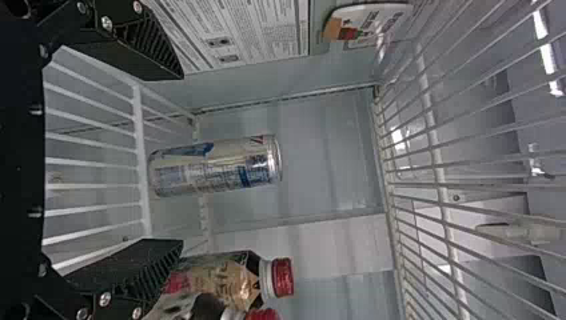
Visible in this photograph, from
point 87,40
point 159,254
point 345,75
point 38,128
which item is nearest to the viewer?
point 38,128

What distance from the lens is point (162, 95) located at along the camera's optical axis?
1.165 ft

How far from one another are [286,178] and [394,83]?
20.6cm

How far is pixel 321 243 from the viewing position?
0.43 meters

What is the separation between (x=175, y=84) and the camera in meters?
0.33

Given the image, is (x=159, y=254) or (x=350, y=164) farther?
(x=350, y=164)

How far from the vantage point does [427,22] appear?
24.6 cm

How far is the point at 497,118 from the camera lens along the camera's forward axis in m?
0.43

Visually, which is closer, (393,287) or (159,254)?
(159,254)

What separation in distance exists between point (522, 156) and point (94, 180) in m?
0.51

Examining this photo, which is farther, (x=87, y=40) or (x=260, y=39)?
(x=260, y=39)

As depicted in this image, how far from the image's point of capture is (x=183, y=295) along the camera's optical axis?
0.579 feet

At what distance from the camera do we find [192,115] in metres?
0.44

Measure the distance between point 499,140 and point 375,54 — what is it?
255 millimetres

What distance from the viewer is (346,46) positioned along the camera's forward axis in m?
0.29

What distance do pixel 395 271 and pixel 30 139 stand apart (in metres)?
0.44

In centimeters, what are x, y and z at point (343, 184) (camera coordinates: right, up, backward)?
(8.6, -4.0, -44.5)

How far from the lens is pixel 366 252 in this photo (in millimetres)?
422

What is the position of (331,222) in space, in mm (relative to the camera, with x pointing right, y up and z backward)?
(66, -94, -432)

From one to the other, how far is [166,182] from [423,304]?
0.35 metres

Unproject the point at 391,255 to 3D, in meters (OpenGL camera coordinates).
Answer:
(0.151, -0.140, -0.417)

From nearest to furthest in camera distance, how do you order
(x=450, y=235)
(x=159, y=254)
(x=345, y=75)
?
(x=159, y=254) < (x=450, y=235) < (x=345, y=75)

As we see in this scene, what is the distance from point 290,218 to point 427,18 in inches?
12.49
